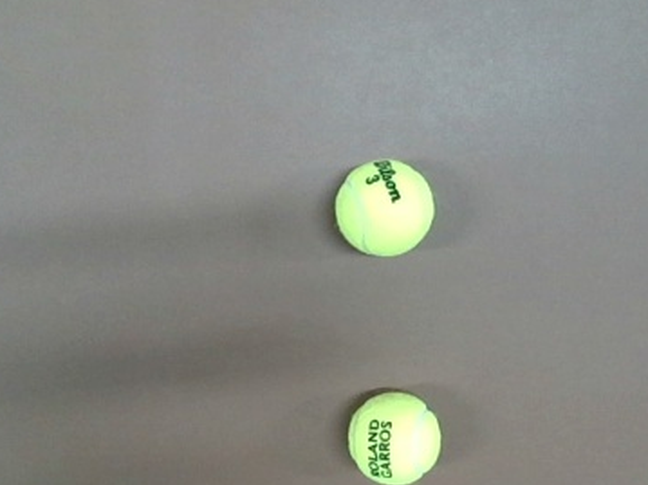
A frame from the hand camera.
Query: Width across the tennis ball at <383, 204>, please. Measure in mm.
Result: 66 mm
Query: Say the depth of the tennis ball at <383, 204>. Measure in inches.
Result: 18.2 in
